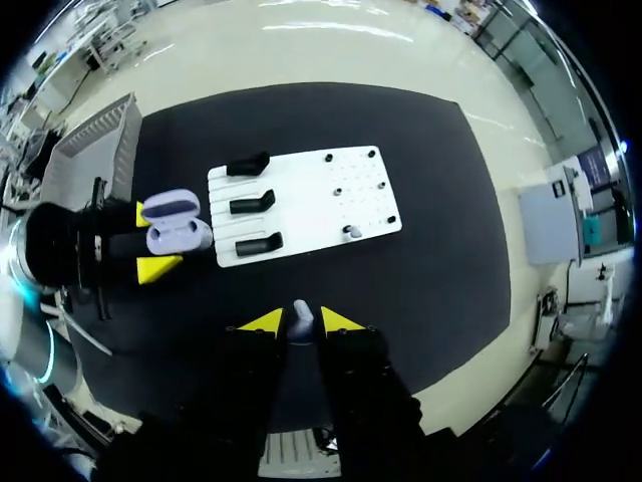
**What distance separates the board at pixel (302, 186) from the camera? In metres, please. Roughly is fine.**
About 0.32 m.

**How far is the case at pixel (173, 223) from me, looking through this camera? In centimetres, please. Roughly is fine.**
About 13 cm.

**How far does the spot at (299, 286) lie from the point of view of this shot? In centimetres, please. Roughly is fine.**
About 30 cm.

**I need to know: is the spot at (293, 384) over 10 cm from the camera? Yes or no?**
Yes.

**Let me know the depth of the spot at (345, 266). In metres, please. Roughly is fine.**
About 0.31 m.

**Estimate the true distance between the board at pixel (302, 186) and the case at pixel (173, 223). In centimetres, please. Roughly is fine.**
About 22 cm.

